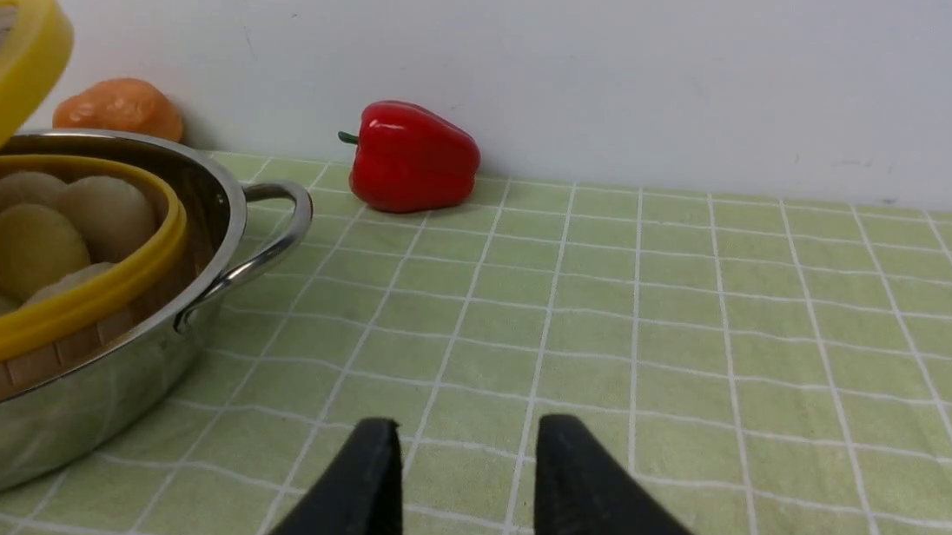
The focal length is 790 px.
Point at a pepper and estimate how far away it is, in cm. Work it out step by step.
Location: (417, 156)
Endpoints: (353, 163), (476, 145)
Size in pixels = sqrt((476 - 353)**2 + (163 - 145)**2) = 124 px
Real size ~ 8.7 cm
Distance from the camera = focal length * real size / size in pixels = 790 * 8.7 / 124 = 55.4 cm
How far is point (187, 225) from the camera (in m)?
0.396
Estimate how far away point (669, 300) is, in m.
0.462
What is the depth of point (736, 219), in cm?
54.6
